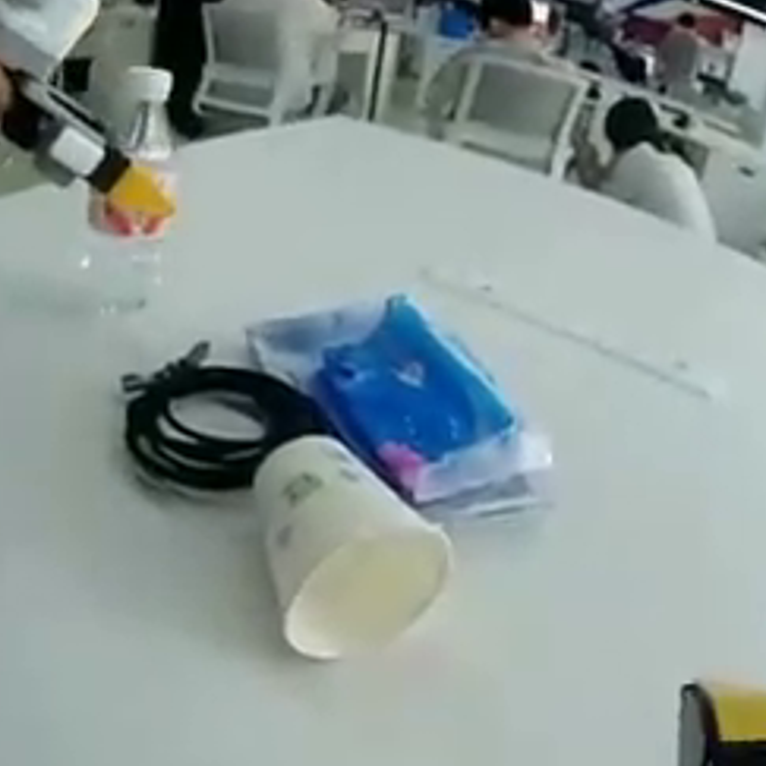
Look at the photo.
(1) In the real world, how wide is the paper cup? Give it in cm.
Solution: That'd be about 6.7 centimeters.
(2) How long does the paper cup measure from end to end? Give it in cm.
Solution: Best guess, 9.6 centimeters.
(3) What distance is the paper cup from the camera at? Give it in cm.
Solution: That's 24.9 centimeters.
